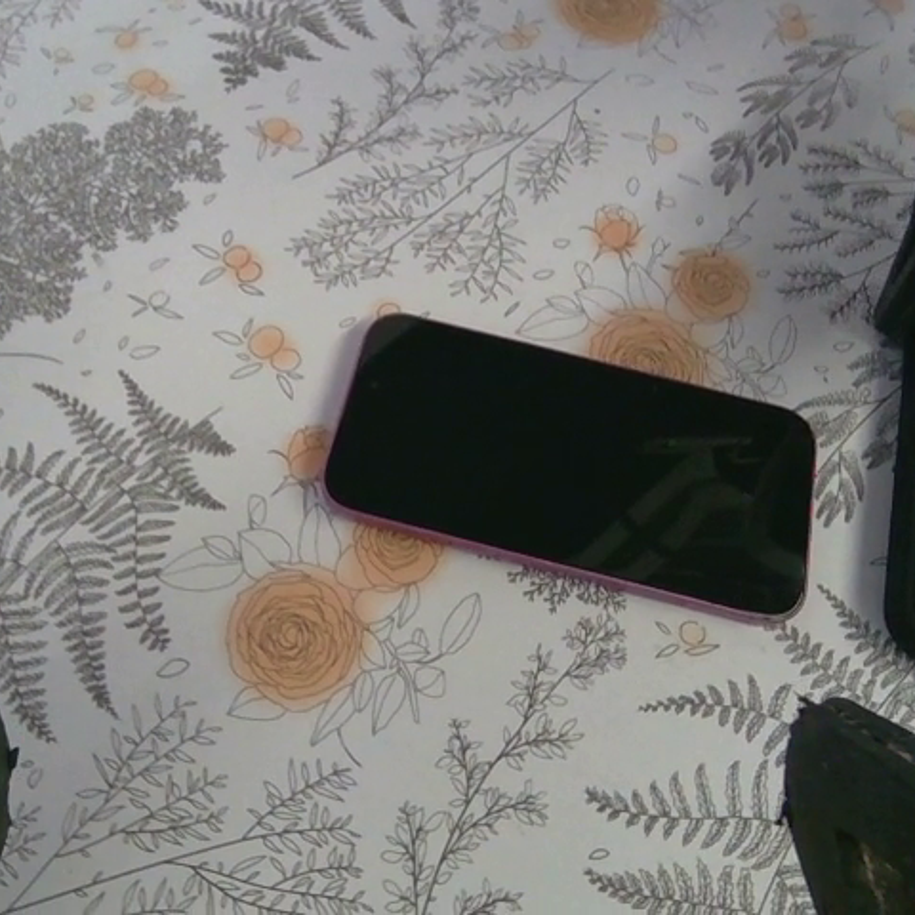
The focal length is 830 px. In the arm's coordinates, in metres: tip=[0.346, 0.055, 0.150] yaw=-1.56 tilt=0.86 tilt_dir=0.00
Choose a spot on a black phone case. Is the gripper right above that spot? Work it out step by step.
Black phone case: pixel (906, 628)
Spot straight below the gripper: (393, 796)
Offset right in the picture ≈ 0.148 m
Offset up in the picture ≈ 0.043 m
Picture right, in the arm's axes = (cos(yaw), sin(yaw)) = (cos(-1.56), sin(-1.56)) = (0.011, -1.000)
Picture up, in the arm's axes = (-sin(yaw), cos(yaw)) = (1.000, 0.011)
Move = offset right × picture right + offset up × picture up = 0.148 × (0.011, -1.000) + 0.043 × (1.000, 0.011) = (0.045, -0.148) m
New position = tip + move = (0.346, 0.055) + (0.045, -0.148) = (0.391, -0.093) m
Distance to move = √(0.045² + (-0.148)²) = 0.155 m
Lined up (within 0.02 m)? 0.155 ≥ 0.02, so no
